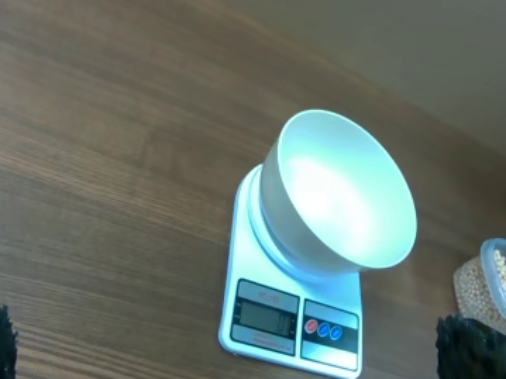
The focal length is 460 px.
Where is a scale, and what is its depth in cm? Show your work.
Location: (291, 312)
Endpoints: (289, 365), (348, 120)
Span in pixels = √((348 - 289)² + (365 - 120)²) = 252 px
Real span ≈ 24.8 cm
Distance = focal length · real span / span in pixels = 460 · 24.8 / 252 = 45.3 cm
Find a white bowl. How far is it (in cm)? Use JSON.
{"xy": [338, 206], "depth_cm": 49.7}
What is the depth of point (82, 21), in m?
0.50
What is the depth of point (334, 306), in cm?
45.2
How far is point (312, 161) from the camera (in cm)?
49.6
